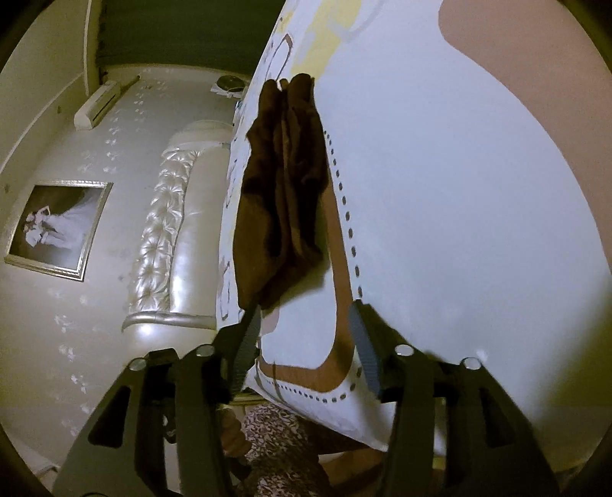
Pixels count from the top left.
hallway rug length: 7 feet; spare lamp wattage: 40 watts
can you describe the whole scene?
the camera is turned sideways in a bedroom, looking across a bed covered in a white sheet with brown and yellow shapes. a dark brown cloth lies bunched up on the bed, with the black gripper's fingers in the foreground. behind it are a tufted pale headboard and a framed picture on a light wall.
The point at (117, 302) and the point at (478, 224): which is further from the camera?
the point at (117, 302)
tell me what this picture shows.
a tilted view of a bedroom where a black two-fingered gripper is held over a bed with a crumpled brown cloth on it.
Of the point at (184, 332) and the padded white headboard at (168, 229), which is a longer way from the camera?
the padded white headboard at (168, 229)
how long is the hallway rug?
the hallway rug is 7 feet long.
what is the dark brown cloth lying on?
the patterned bed sheet
